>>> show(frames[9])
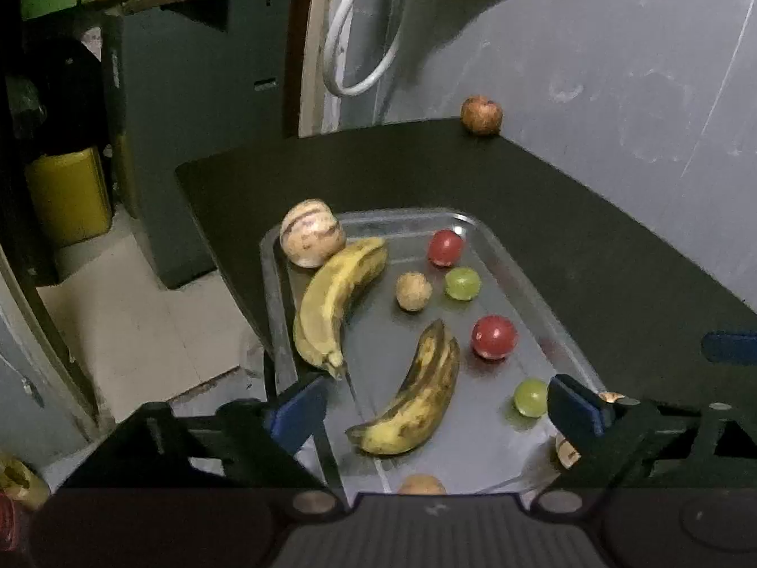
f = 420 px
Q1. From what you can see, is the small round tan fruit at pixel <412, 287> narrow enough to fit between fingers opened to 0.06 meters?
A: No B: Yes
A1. B

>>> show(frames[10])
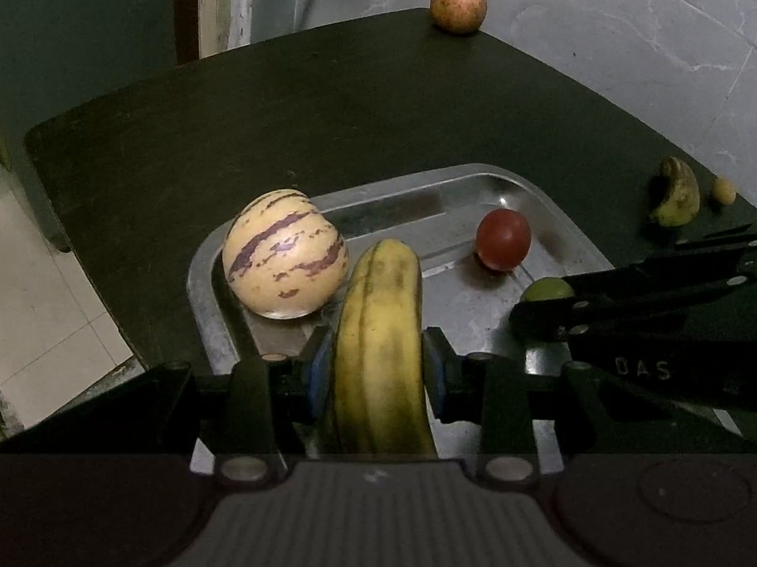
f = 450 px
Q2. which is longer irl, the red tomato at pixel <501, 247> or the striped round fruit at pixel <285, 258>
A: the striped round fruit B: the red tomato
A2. A

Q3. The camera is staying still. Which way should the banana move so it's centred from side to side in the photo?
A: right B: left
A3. B

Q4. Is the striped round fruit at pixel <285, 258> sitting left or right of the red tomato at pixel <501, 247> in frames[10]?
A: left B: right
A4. A

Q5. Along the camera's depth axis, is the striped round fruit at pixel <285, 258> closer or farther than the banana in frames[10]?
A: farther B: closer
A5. B

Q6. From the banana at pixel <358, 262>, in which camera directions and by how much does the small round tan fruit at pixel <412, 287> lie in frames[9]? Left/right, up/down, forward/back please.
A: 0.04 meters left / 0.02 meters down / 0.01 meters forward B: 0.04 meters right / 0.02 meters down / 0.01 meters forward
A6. B

